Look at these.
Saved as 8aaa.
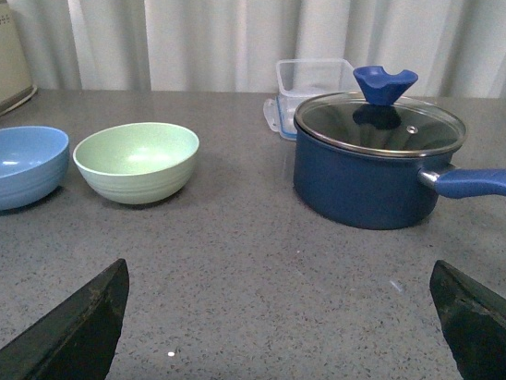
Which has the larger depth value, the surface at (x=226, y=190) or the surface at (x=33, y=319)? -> The surface at (x=226, y=190).
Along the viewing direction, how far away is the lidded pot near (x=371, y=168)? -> ~32.9 cm.
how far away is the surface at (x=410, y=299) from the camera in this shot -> ~29.3 cm.
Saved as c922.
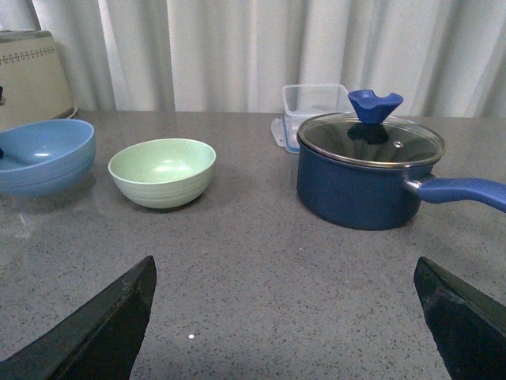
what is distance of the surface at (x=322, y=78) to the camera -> ~71.0 cm.
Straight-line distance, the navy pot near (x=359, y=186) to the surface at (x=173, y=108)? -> ~59.6 cm.
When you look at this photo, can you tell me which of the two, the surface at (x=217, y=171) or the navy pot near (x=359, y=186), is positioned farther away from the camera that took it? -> The surface at (x=217, y=171).
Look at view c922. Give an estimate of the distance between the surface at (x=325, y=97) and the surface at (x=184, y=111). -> ~34.0 cm.
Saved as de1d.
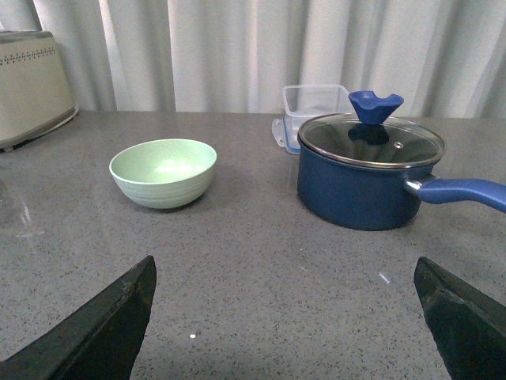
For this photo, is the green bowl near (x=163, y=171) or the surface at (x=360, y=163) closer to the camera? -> The surface at (x=360, y=163).
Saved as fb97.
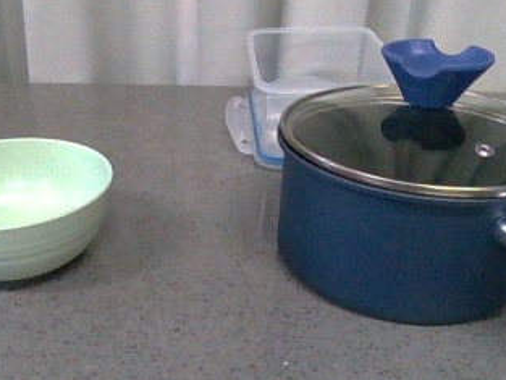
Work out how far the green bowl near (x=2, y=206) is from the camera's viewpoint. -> ~44.7 cm.
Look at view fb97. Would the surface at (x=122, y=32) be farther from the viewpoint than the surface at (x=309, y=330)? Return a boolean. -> True
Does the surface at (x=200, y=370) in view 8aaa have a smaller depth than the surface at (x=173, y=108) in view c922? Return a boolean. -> True
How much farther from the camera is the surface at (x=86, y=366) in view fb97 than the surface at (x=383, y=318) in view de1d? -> 5.9 cm.
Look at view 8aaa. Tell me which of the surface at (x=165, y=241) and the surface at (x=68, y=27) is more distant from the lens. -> The surface at (x=68, y=27).
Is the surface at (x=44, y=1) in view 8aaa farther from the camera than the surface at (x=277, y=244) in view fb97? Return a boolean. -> True
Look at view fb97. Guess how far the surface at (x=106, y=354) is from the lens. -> ~33.1 cm.
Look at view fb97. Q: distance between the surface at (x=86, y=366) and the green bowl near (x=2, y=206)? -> ~17.5 cm.
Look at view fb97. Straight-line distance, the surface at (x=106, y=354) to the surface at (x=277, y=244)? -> ~15.7 cm.
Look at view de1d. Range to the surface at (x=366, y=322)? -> ~26.0 cm.
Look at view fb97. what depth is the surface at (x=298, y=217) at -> ~39.0 cm.
